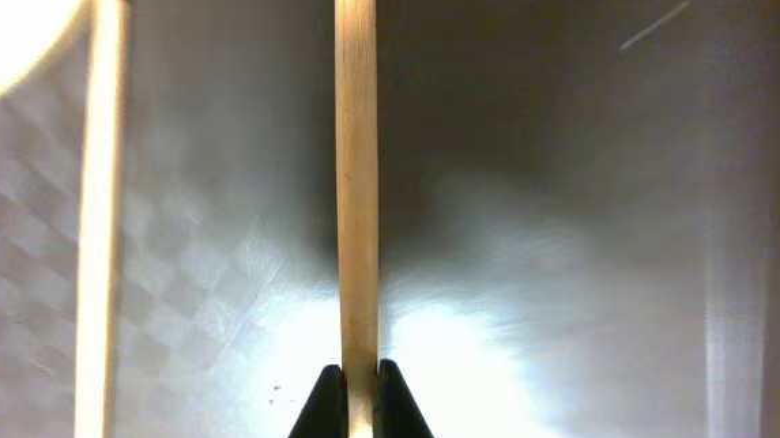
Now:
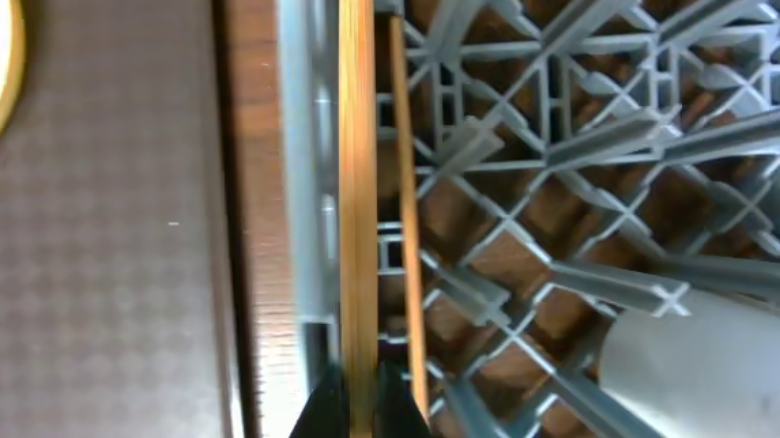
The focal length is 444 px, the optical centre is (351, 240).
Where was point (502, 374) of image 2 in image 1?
out of view
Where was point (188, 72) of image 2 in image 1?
out of view
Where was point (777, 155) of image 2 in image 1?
out of view
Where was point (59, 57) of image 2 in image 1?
out of view
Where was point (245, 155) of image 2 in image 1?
out of view
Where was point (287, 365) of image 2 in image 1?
out of view
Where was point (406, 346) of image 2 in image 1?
out of view
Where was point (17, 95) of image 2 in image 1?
out of view
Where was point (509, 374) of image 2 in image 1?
out of view
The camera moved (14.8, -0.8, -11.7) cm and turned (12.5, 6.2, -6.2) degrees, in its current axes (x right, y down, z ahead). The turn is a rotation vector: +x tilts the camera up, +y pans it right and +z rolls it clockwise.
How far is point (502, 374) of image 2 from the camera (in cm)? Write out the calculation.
In image 1: out of view, so can't triangulate
Estimated depth ≈ 22.3 cm
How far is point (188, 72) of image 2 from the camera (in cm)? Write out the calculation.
In image 1: out of view, so can't triangulate
Estimated depth ≈ 22.5 cm
